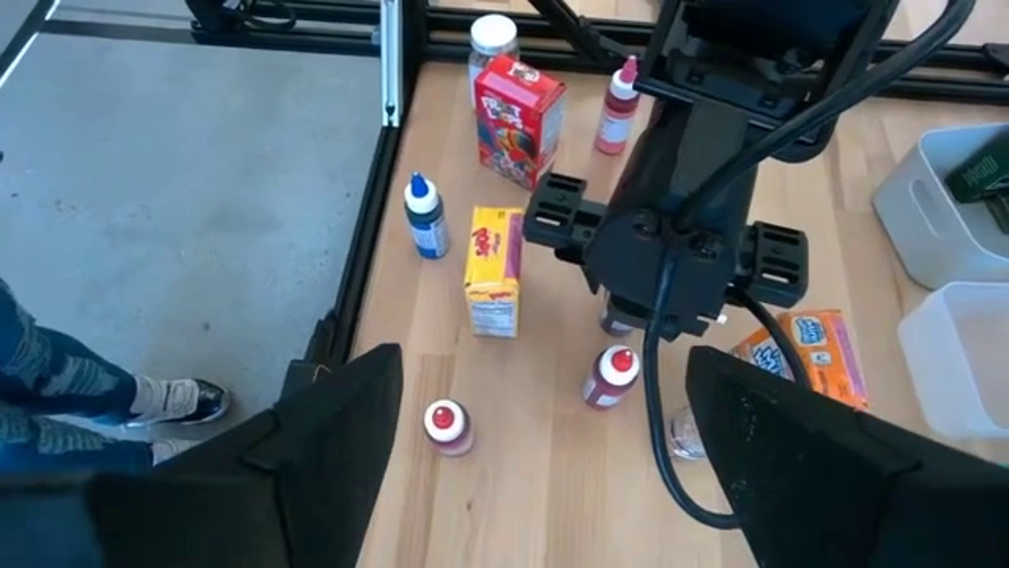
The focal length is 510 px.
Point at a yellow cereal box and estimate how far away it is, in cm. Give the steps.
Pixel: (495, 235)
Edge pixels: (466, 270), (519, 273)
Size in the image = √((519 − 466)² + (273 − 270)²) = 53 px
Real size ≈ 3.9 cm
Depth = focal length × real size ÷ size in the image = 510 × 3.9 ÷ 53 = 37.5 cm
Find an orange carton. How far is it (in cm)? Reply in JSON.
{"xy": [814, 328], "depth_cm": 35.5}
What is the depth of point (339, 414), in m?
0.07
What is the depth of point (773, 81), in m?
0.21
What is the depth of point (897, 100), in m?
0.60
